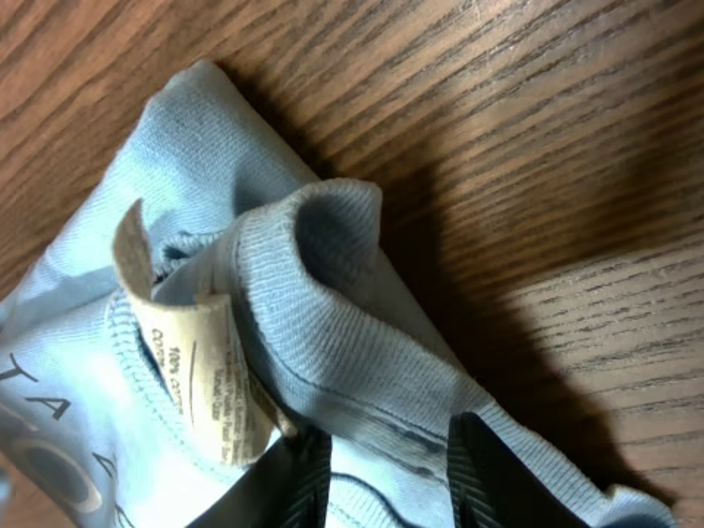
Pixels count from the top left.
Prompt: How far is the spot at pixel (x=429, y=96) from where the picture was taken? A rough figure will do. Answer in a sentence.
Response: The depth of the spot at pixel (x=429, y=96) is 4 inches.

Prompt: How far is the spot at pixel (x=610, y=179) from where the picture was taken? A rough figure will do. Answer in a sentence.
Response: The depth of the spot at pixel (x=610, y=179) is 3 inches.

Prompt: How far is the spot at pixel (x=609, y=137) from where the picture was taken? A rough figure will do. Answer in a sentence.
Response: The depth of the spot at pixel (x=609, y=137) is 3 inches.

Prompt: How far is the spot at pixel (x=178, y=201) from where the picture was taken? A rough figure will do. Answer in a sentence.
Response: The depth of the spot at pixel (x=178, y=201) is 4 inches.

